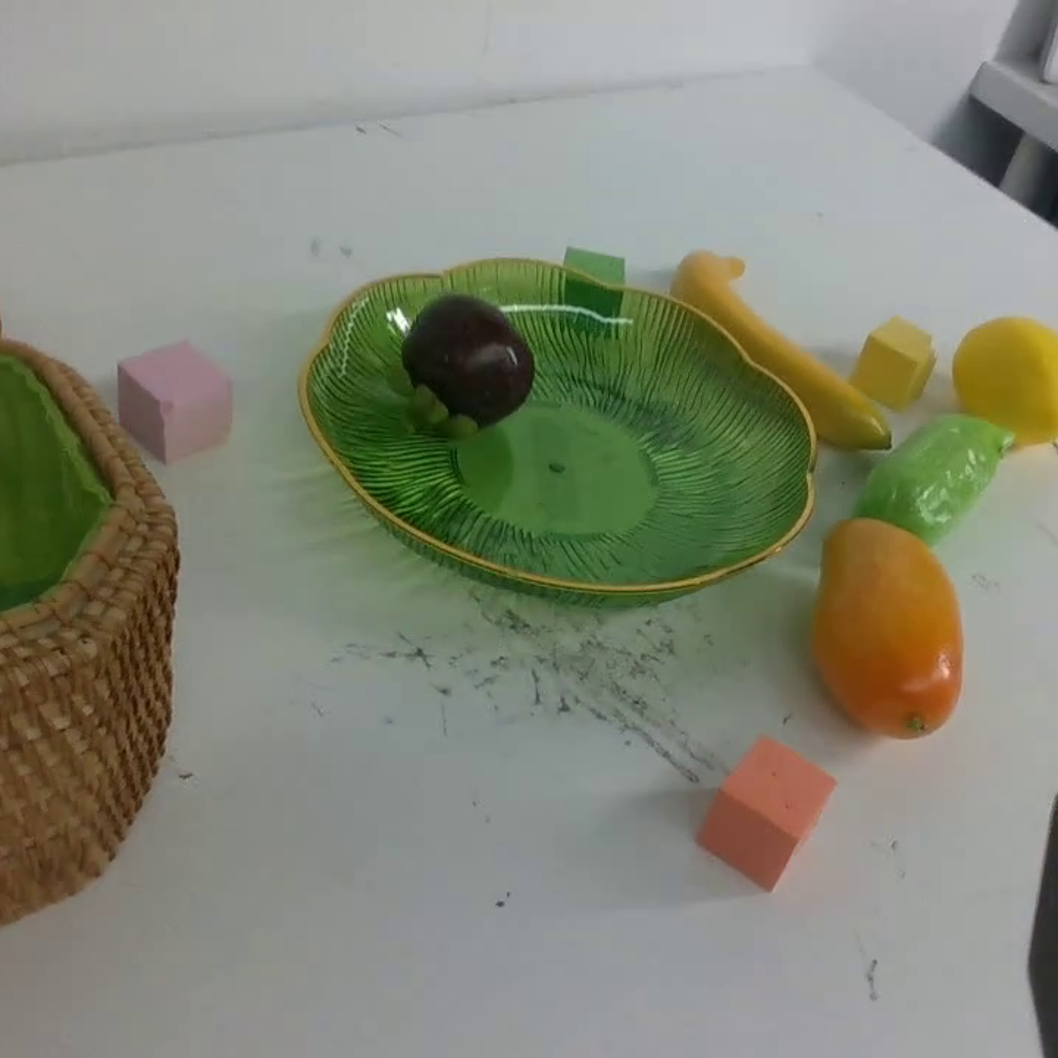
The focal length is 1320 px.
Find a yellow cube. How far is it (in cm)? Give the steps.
Position in the image: (894, 360)
Edge pixels: (863, 347), (929, 380)
Apparent size = √((929 − 863)² + (380 − 347)²) = 74 px
Physical size ≈ 4.3 cm
Depth = focal length × physical size ÷ apparent size = 1320 × 4.3 ÷ 74 = 76.7 cm
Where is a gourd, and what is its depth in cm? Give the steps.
Position in the image: (935, 473)
Edge pixels: (896, 448), (973, 505)
Apparent size = √((973 − 896)² + (505 − 448)²) = 96 px
Physical size ≈ 4.9 cm
Depth = focal length × physical size ÷ apparent size = 1320 × 4.9 ÷ 96 = 67.4 cm
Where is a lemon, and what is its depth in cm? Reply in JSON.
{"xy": [1020, 379], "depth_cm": 75.7}
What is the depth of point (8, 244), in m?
0.690
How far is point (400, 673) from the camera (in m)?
0.550
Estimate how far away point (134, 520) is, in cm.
39.8
